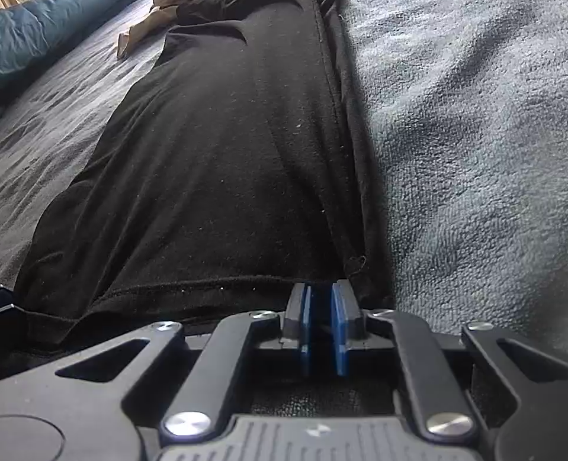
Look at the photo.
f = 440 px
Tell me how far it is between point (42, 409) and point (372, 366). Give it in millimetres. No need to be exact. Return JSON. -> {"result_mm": 63}
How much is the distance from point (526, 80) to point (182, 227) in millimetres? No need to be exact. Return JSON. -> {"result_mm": 178}
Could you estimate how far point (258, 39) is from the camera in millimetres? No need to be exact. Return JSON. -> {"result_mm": 341}
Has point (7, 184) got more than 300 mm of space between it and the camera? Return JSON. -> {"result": true}
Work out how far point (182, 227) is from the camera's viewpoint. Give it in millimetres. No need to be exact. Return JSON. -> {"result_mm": 214}
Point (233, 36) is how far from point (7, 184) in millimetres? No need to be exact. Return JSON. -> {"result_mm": 317}
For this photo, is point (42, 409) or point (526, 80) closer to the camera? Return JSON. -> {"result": "point (42, 409)"}
